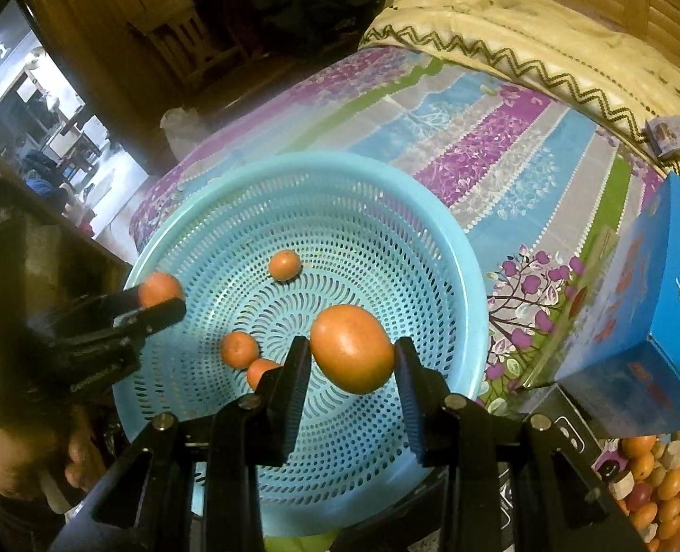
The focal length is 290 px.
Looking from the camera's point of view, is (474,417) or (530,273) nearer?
(474,417)

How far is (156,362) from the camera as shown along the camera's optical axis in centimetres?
25.8

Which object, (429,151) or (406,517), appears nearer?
(406,517)

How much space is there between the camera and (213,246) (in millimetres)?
327

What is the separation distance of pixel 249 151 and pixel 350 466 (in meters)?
0.521

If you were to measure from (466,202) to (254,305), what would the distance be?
29.7 cm

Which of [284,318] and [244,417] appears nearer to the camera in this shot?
[244,417]

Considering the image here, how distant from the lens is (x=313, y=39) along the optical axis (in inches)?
32.87

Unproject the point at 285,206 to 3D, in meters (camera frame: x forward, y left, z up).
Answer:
(0.334, 0.065, 0.083)

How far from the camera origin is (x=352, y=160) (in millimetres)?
274

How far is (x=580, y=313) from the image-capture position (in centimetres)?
18.9

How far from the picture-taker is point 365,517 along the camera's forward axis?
12.6cm

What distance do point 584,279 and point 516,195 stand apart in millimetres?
147

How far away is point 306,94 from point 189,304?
0.534m

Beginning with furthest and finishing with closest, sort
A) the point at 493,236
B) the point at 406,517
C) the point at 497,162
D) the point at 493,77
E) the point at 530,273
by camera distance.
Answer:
the point at 493,77, the point at 497,162, the point at 493,236, the point at 530,273, the point at 406,517

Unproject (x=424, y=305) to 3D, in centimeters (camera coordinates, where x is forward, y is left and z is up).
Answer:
(26.0, -7.8, -2.7)

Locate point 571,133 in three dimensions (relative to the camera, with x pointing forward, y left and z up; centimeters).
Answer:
(35.2, -41.7, 26.0)

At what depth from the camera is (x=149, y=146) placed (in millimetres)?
1120

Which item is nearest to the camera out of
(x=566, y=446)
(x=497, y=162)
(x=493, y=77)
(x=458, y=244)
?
(x=566, y=446)

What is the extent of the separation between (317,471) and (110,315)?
0.213 metres

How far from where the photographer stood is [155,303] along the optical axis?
0.183 m

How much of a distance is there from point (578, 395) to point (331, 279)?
272mm

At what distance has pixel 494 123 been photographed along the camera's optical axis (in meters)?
0.400
